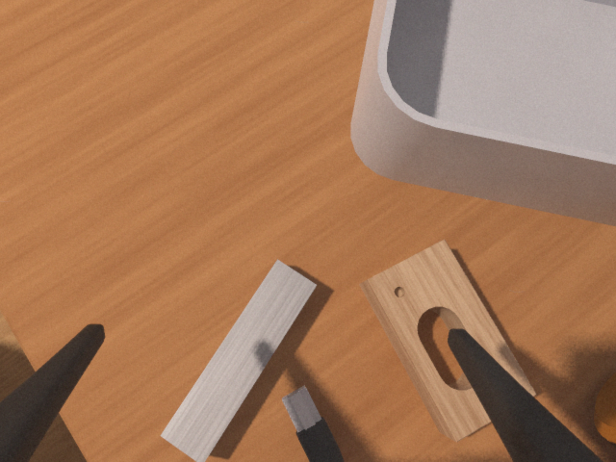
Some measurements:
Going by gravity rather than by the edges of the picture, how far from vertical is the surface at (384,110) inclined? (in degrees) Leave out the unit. 0
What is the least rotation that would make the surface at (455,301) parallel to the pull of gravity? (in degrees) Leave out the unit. 90
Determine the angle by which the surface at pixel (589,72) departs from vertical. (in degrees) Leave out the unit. 90
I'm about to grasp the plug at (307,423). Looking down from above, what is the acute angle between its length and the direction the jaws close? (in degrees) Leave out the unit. 62
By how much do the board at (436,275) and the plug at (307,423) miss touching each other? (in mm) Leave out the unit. 43
